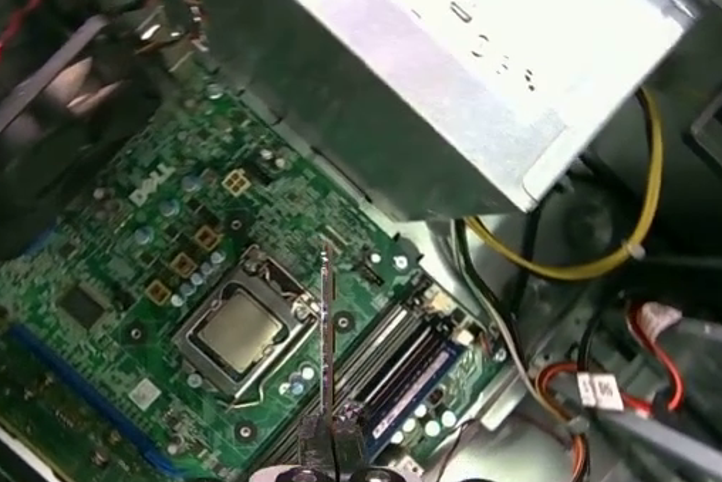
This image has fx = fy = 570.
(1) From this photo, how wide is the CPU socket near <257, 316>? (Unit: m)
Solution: 0.066
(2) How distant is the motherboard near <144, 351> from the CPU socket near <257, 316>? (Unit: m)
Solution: 0.061
